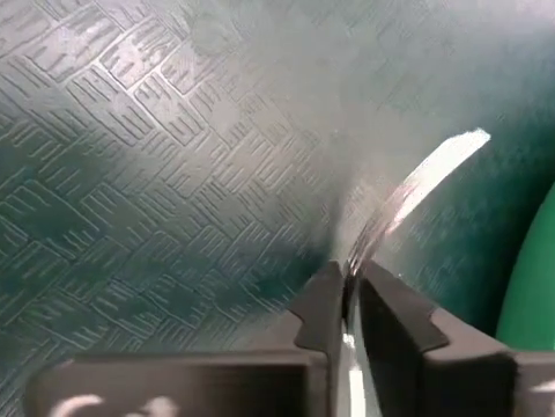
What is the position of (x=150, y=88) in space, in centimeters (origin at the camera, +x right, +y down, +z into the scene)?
(-2.8, -2.7, 8.7)

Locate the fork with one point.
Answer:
[411, 198]

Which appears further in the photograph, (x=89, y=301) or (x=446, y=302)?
(x=446, y=302)

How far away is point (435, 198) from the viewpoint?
13.6cm

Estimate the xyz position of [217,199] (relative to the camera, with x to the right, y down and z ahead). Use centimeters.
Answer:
(-1.5, -0.2, 9.8)

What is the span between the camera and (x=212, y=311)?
0.331 feet

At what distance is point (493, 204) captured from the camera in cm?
15.7

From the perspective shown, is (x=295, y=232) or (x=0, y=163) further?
(x=295, y=232)

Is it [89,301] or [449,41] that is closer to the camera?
[89,301]

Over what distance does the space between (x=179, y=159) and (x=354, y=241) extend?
0.06 meters

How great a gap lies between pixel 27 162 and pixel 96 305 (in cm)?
3.3

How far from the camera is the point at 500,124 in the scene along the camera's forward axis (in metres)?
0.15

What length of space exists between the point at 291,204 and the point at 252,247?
0.02 meters

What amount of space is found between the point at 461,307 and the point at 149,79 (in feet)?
0.48

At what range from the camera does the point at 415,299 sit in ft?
0.25

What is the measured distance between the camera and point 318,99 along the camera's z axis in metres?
0.11

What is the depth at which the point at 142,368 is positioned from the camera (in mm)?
37

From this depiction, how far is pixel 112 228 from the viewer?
0.286 ft
